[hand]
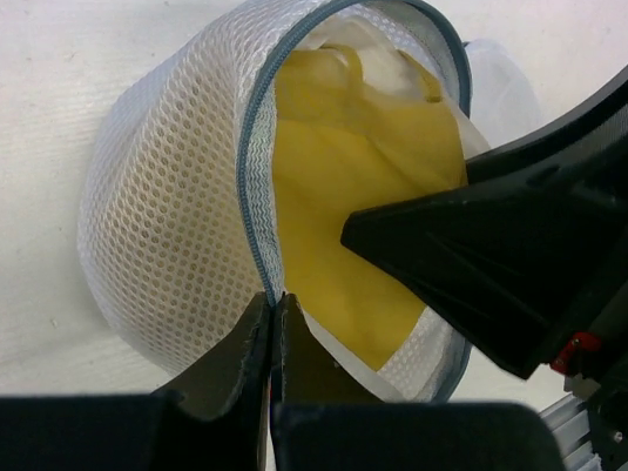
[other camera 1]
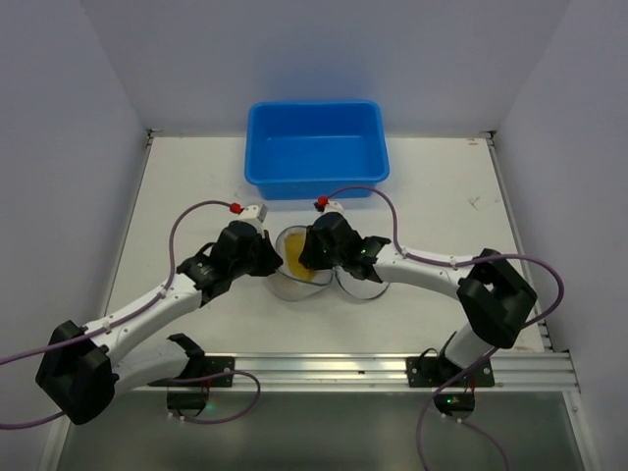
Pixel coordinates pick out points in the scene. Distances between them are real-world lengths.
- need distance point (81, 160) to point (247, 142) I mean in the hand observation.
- 11.4 centimeters
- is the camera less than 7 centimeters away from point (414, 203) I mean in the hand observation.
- no
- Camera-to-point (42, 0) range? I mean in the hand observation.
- 20.0 centimeters
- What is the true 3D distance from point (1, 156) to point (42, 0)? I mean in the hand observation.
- 7.3 centimeters
